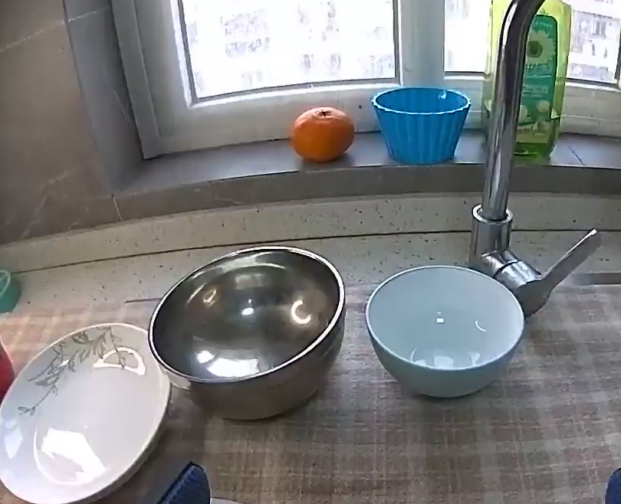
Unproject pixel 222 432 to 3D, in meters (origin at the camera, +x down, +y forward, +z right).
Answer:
(0.128, 0.324, -0.068)

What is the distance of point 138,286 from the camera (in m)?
0.558

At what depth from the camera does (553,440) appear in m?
0.276

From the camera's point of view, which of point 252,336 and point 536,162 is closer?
point 252,336

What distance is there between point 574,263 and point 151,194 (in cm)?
48.6

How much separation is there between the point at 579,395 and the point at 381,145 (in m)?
0.387

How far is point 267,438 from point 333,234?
1.006ft

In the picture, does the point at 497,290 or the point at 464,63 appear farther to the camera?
the point at 464,63

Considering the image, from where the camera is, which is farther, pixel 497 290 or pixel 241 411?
pixel 497 290

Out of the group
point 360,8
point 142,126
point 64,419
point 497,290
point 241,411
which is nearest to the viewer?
point 241,411

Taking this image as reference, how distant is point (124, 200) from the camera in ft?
1.926

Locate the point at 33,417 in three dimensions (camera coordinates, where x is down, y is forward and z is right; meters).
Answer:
(0.131, 0.355, -0.257)

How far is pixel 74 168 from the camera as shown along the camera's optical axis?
0.563 meters

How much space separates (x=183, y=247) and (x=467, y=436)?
0.433m

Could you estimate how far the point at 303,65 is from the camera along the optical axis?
2.040 ft

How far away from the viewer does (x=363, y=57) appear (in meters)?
0.609

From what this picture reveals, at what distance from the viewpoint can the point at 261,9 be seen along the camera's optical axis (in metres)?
0.582

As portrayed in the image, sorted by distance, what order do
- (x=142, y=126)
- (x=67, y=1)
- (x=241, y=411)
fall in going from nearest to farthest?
(x=241, y=411), (x=67, y=1), (x=142, y=126)

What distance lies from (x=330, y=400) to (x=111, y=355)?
0.211m

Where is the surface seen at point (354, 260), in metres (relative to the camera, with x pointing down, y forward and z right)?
(0.009, 0.536, 0.050)

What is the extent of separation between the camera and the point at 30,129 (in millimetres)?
531

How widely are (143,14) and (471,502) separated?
2.169ft

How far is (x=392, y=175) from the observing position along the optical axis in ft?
1.768
